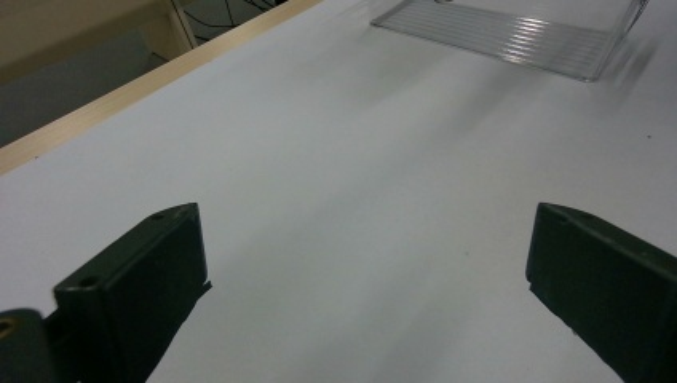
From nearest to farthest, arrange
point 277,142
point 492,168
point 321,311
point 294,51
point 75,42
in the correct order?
point 321,311 → point 492,168 → point 277,142 → point 294,51 → point 75,42

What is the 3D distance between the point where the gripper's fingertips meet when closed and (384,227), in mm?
118

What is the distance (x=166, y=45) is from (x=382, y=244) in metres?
2.013

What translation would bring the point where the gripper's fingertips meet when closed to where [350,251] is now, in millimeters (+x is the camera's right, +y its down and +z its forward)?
(-2, 30, 106)

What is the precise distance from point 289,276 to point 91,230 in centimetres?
15.4

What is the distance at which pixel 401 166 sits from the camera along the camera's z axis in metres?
0.264

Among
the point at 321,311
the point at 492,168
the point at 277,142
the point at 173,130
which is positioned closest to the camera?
the point at 321,311

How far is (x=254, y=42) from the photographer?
43.2 cm

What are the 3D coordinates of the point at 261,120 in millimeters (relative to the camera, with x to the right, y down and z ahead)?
(-72, -66, 320)

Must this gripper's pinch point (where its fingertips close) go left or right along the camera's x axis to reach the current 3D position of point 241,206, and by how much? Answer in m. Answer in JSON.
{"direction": "left", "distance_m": 0.080}

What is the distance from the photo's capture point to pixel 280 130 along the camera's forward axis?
308mm

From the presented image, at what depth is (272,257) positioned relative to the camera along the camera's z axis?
0.220 m

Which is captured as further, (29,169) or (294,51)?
(294,51)

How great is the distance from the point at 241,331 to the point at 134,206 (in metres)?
0.139

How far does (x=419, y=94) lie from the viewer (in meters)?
0.324

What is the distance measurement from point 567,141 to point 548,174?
44 mm

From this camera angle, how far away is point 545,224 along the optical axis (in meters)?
0.089

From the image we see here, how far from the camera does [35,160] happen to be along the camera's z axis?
1.010 ft

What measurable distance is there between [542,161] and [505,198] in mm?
49

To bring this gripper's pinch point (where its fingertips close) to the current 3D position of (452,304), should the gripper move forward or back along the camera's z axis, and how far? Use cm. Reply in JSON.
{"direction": "forward", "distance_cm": 7.7}

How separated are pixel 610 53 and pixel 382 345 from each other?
344 mm

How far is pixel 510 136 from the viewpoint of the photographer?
0.276 m

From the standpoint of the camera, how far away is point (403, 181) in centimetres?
25.4

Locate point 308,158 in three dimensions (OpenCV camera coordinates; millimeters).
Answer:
(-24, -27, 280)

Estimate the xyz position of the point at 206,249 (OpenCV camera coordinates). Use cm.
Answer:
(-8.7, 3.8, 22.7)

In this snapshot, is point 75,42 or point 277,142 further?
point 75,42

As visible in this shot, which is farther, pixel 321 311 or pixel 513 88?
pixel 513 88
